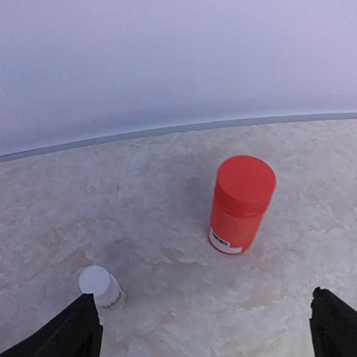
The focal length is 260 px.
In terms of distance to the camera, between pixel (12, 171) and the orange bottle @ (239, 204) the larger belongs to pixel (12, 171).
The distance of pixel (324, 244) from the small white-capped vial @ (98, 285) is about 258 millimetres.
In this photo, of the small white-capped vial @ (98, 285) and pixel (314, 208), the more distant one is pixel (314, 208).
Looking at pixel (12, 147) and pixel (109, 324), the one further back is pixel (12, 147).
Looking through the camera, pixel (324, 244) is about 281 millimetres away.
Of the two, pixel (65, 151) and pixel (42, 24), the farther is pixel (65, 151).
